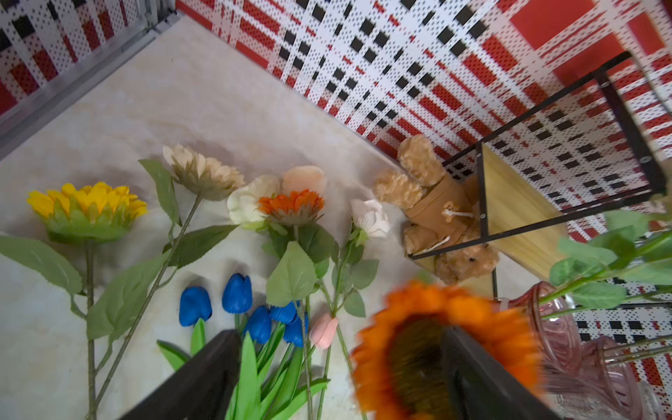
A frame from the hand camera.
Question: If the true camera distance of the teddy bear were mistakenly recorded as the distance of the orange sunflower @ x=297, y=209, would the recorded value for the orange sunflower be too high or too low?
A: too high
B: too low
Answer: A

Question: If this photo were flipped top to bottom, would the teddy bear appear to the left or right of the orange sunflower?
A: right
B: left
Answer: A

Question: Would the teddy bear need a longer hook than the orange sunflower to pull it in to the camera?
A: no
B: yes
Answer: B

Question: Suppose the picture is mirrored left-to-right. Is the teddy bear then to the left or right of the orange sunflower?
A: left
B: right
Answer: A

